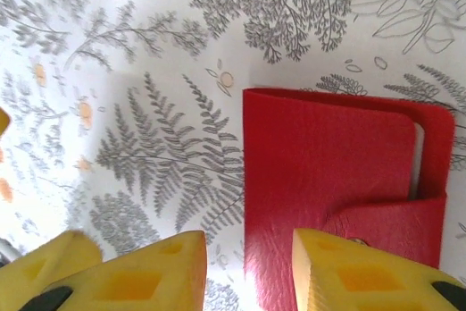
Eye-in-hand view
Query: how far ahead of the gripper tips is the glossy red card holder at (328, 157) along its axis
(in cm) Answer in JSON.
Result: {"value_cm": 4.5}
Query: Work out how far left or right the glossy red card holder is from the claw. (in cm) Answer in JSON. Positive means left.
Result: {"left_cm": -3.1}
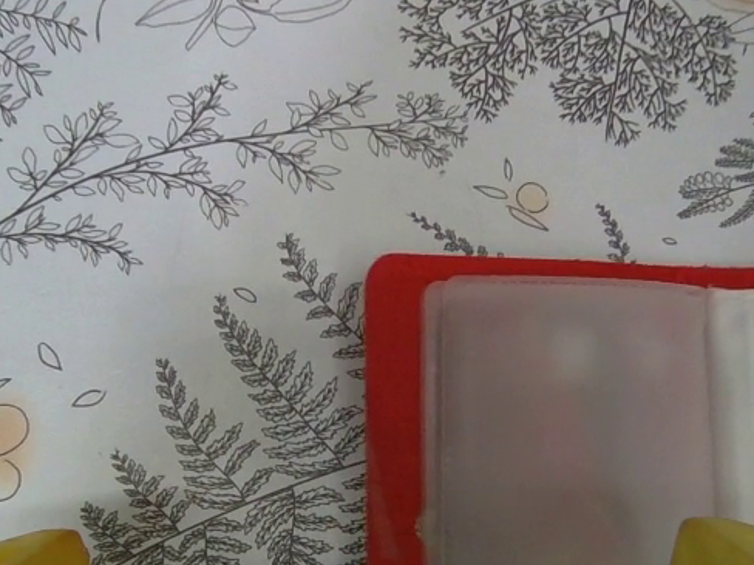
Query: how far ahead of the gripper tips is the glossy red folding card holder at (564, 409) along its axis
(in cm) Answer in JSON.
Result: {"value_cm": 3.2}
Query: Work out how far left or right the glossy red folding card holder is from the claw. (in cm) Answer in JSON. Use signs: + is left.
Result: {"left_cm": -3.7}
